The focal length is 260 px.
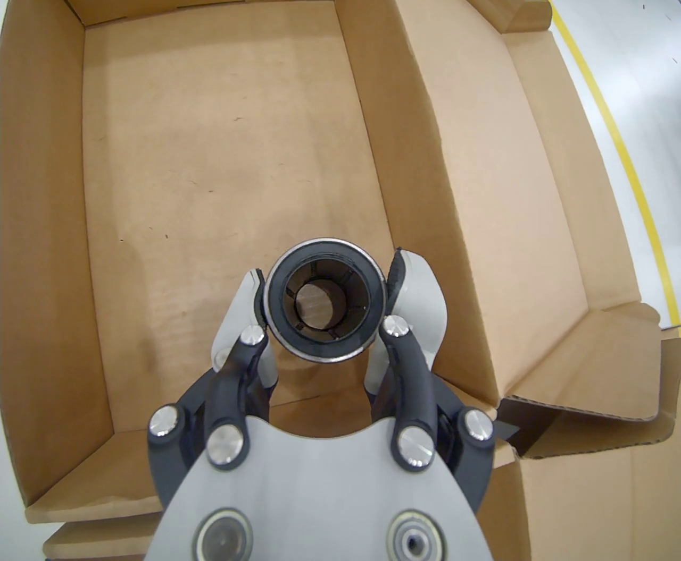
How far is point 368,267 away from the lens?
107 millimetres

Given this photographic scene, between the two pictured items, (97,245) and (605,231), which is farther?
(605,231)

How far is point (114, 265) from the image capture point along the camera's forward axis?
0.16m

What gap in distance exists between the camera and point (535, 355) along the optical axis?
13.8 cm

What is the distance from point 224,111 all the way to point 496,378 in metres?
0.24

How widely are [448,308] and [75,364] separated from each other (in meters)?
0.21

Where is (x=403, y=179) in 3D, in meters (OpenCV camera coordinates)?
(0.044, -0.059, 0.160)

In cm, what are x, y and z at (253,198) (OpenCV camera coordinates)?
(-5.5, -5.1, 17.5)

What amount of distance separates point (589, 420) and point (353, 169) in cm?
19.2

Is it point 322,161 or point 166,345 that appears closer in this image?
point 166,345

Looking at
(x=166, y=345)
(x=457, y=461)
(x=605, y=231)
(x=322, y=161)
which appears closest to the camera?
(x=457, y=461)

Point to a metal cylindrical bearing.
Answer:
(324, 343)

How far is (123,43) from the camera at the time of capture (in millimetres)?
175

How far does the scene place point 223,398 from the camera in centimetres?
6.8

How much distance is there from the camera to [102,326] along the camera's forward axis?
0.15 metres

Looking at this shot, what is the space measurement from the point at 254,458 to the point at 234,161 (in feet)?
0.58

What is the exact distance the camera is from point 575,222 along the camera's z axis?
235 millimetres

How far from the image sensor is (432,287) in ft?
0.33
